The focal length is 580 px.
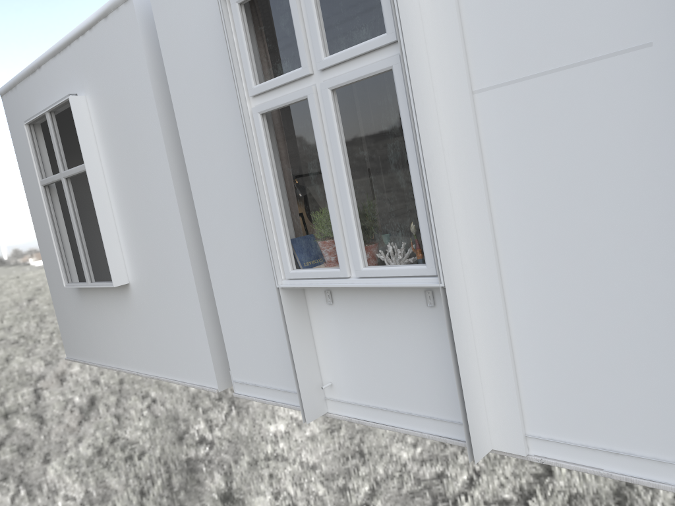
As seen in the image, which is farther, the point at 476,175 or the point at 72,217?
the point at 72,217

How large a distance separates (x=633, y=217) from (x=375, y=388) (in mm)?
1581

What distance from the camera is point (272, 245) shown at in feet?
10.3

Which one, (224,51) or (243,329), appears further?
(243,329)

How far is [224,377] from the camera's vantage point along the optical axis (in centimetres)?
421

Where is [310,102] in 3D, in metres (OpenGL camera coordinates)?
(-0.13, 0.70, -2.76)

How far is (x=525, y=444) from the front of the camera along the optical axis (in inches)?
98.4

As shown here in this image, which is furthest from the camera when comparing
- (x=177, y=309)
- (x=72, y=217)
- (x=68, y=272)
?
(x=68, y=272)

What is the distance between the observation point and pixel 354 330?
3083 millimetres

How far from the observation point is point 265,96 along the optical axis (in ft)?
9.84

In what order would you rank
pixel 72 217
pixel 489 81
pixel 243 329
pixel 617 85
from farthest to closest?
1. pixel 72 217
2. pixel 243 329
3. pixel 489 81
4. pixel 617 85

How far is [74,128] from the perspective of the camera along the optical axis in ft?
20.7

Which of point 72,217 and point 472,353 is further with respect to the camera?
point 72,217

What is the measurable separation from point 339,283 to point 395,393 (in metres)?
0.64

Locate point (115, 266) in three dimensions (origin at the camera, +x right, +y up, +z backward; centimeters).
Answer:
(-179, -12, -470)

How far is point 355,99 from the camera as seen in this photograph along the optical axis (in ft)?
8.53

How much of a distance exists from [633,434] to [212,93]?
2.78m

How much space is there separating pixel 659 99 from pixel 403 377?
1.68 metres

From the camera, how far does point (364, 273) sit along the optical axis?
2.76 m

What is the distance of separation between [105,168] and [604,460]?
4002mm

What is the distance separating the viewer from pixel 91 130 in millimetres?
4612

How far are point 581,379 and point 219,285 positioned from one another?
2377 mm

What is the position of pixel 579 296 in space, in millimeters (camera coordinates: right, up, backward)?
(914, -171, -2211)
